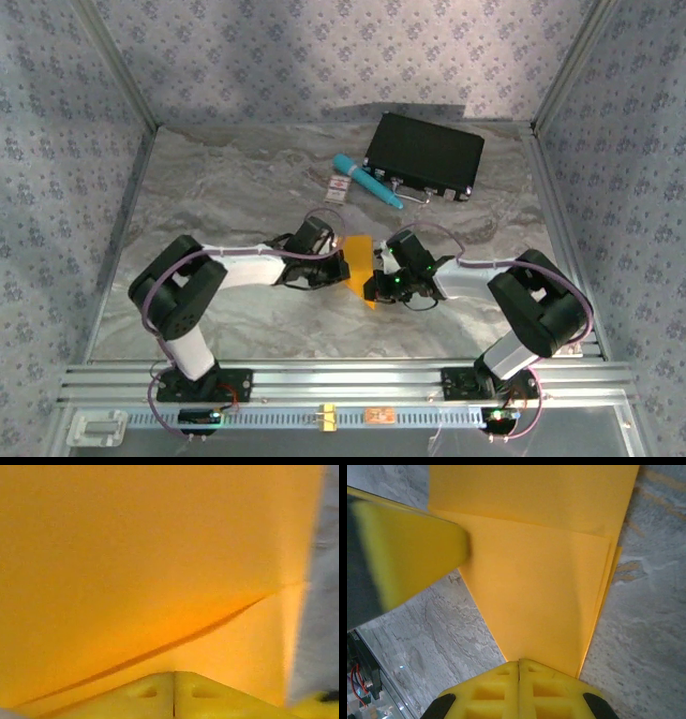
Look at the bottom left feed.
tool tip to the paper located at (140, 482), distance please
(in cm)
5.0 centimeters

